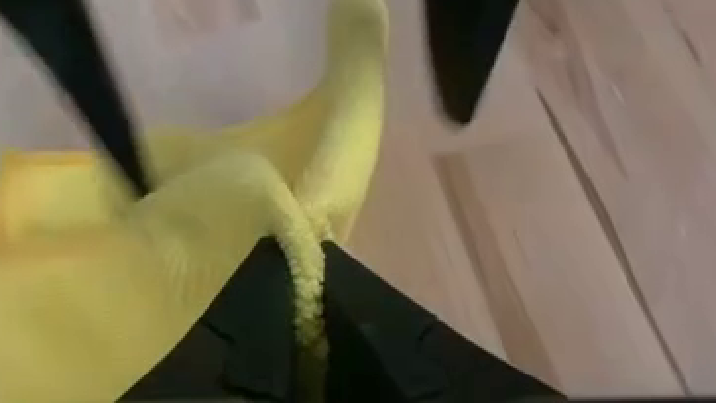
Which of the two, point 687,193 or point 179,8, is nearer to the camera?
point 687,193

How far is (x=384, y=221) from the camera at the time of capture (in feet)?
0.745

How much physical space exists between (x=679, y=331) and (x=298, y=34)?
16.4 cm

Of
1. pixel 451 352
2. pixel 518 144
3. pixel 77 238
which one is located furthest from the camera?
pixel 518 144

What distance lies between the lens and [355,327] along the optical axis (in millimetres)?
77

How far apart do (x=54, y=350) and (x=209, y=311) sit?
14.8 cm

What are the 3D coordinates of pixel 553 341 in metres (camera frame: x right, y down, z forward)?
(0.059, 0.043, 0.214)

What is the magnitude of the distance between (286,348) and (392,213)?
15.9 centimetres

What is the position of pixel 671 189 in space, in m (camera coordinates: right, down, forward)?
(0.101, -0.004, 0.229)

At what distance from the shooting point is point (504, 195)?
0.230 m

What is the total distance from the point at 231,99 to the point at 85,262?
8.4 cm

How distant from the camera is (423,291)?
0.219 m

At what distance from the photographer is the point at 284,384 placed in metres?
0.064

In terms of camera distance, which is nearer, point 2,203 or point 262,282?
point 262,282

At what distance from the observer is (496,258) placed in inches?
8.76

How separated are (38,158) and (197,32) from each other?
0.082 metres

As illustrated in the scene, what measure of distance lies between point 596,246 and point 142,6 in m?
0.198

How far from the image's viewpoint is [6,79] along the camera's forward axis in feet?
0.825

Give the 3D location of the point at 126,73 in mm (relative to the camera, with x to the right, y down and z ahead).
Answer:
(-95, -52, 250)

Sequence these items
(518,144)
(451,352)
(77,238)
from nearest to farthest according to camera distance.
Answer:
(451,352) → (77,238) → (518,144)

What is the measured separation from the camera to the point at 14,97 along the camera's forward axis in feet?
0.814

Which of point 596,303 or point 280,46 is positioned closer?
point 596,303

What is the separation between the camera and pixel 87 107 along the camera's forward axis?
12.7cm
